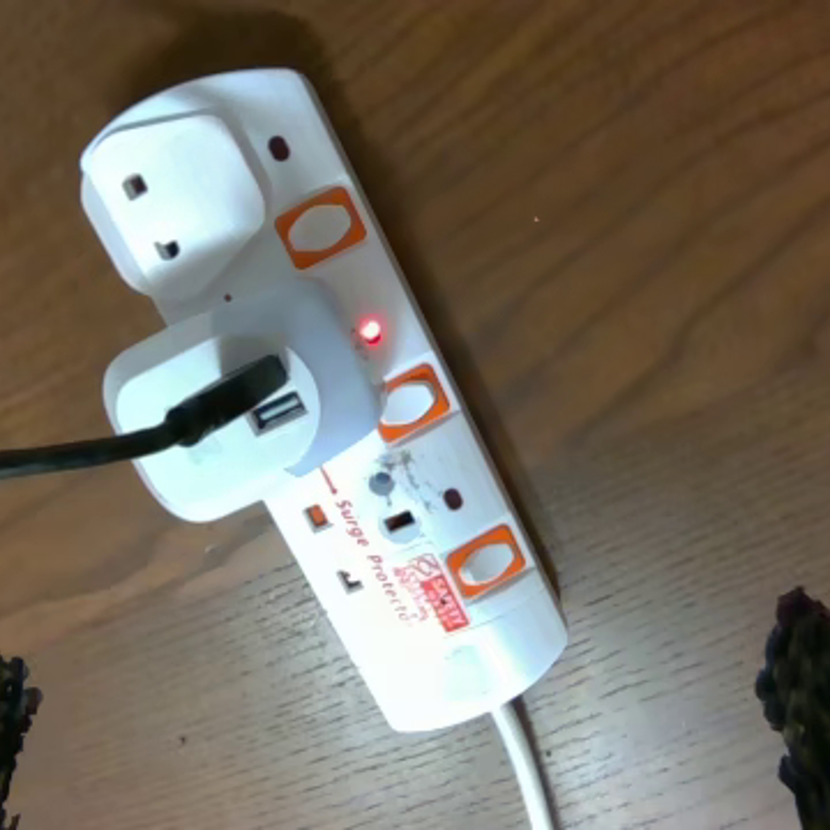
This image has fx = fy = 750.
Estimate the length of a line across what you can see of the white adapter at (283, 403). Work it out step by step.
Real size: about 20.4 cm
Edge pixels: (139, 105), (439, 726)
Size in pixels = sqrt((439 - 139)^2 + (726 - 105)^2) = 690 px
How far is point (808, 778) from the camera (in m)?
0.084
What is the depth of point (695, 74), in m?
0.203
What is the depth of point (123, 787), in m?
0.298
